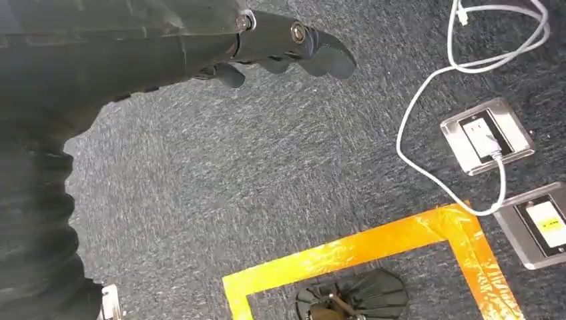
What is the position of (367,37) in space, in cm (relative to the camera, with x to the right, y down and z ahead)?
(16.5, -25.8, 58.9)

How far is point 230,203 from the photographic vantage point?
715 millimetres

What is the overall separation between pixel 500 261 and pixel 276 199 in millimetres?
425

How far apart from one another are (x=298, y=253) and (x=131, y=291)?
587 mm

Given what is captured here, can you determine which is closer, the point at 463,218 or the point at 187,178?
the point at 463,218

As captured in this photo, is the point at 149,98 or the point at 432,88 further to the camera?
the point at 149,98

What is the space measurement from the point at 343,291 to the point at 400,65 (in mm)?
456

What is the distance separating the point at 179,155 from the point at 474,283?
740 mm

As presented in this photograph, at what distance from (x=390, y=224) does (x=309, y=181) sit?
0.611 ft

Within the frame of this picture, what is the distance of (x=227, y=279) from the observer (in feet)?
2.300

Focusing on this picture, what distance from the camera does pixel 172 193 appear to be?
0.811 m

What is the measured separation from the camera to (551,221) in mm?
428

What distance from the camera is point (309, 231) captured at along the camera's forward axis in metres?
0.612

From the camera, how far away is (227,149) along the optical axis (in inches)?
28.84

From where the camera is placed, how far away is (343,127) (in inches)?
23.47

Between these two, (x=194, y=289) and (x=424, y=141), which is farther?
(x=194, y=289)

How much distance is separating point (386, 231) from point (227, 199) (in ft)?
1.260

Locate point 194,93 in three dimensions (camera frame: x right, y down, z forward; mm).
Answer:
(-265, -194, 809)

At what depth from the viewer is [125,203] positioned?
903 millimetres

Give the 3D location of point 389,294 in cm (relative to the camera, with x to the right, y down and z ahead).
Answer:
(18.4, 24.1, 51.5)

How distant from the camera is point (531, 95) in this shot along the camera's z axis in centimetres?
45.4
